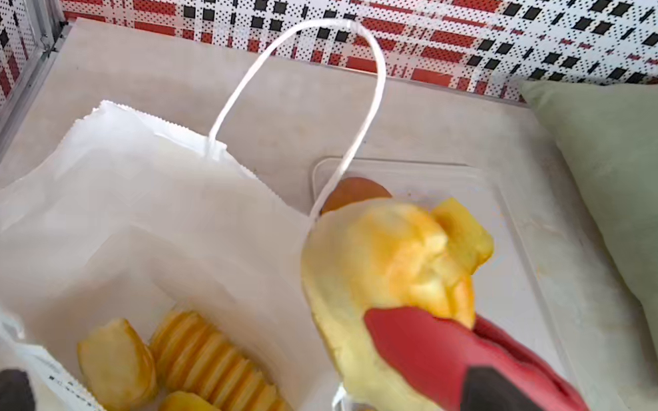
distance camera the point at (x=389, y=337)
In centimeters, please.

It's about 18.8 centimeters away.

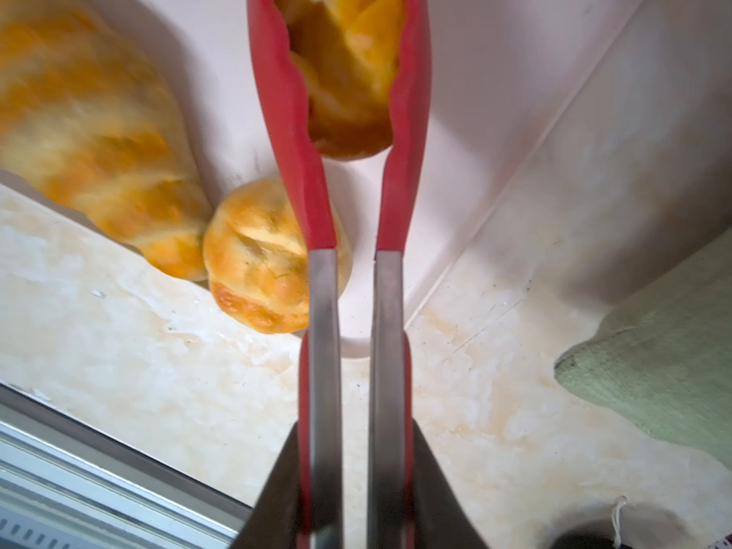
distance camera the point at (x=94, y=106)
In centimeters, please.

It's about 11.6 centimeters away.

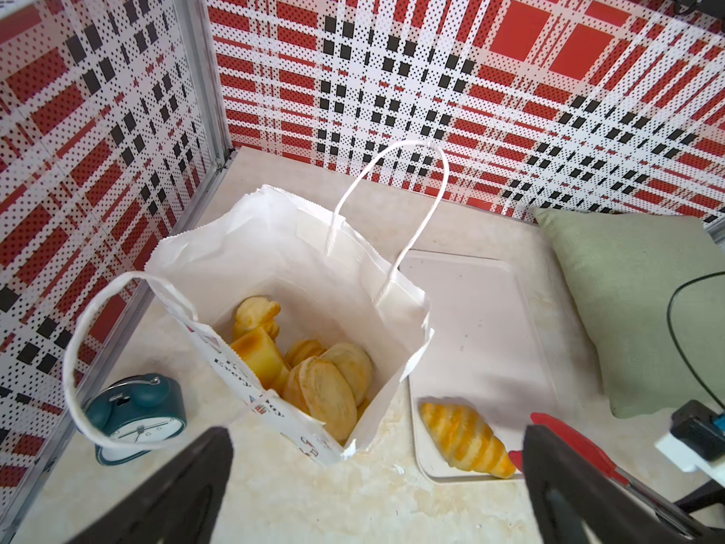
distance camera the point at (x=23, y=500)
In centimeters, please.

It's about 39.4 centimeters away.

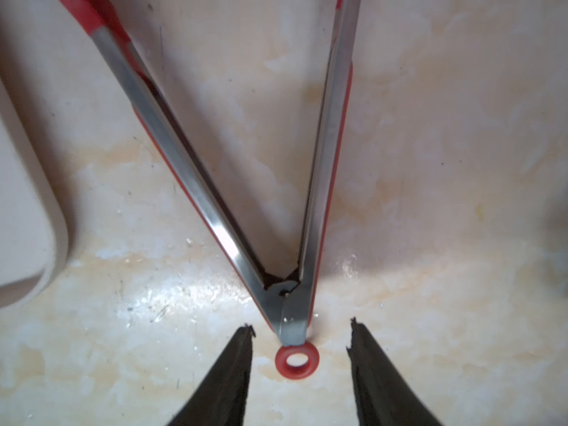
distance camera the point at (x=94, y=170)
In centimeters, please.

It's about 11.8 centimeters away.

